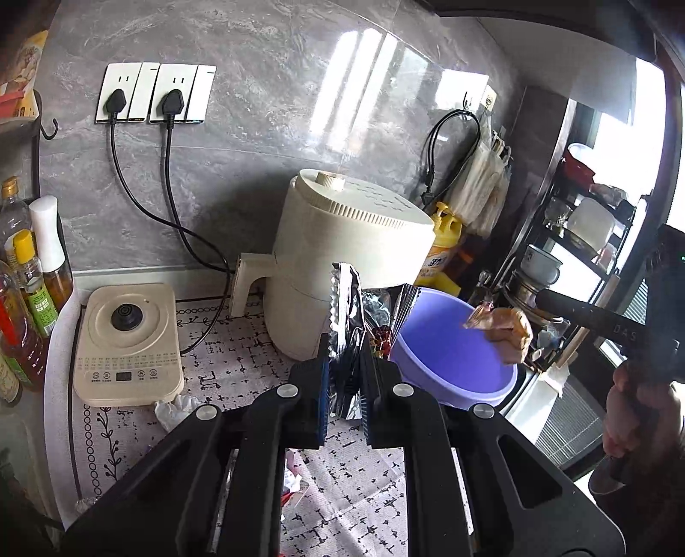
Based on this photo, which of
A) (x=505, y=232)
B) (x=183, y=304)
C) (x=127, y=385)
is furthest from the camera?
(x=505, y=232)

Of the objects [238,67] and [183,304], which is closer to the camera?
[238,67]

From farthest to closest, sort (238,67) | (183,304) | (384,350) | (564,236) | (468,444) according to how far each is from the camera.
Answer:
(564,236), (183,304), (238,67), (384,350), (468,444)

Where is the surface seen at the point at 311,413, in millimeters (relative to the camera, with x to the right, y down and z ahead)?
(-9, 41, 71)

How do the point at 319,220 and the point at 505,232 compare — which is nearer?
the point at 319,220

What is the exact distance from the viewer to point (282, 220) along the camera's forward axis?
0.355m

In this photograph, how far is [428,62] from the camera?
39.9 centimetres

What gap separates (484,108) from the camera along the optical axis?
0.546 m

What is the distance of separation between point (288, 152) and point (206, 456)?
43.8 cm

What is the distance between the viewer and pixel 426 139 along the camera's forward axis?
1.723 feet

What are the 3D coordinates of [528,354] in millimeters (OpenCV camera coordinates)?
(513, 219, 571)

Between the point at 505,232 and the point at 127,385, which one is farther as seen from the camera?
the point at 505,232

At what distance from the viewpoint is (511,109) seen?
59.6 cm

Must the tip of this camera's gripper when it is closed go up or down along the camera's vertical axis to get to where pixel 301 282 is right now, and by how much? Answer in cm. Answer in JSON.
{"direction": "up", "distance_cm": 2.5}

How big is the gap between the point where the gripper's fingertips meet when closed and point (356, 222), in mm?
172

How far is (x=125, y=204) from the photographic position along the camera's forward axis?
29.4 cm

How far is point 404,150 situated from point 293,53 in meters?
0.314

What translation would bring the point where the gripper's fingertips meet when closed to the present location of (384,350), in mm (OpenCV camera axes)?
(24, 7, 12)

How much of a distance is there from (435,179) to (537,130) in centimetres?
45.7

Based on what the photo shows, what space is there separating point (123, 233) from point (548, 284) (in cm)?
101.9

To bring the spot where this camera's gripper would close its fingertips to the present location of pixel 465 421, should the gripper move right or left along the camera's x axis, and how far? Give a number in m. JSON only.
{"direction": "right", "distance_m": 0.037}

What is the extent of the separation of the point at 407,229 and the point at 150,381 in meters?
0.372

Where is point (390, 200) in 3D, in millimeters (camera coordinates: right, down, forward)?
(71, -109, 372)

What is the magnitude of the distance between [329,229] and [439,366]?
29.2 cm

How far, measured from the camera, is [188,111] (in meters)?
0.267

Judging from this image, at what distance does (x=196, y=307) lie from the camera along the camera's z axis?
41.4cm

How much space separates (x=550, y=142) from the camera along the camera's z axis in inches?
21.82
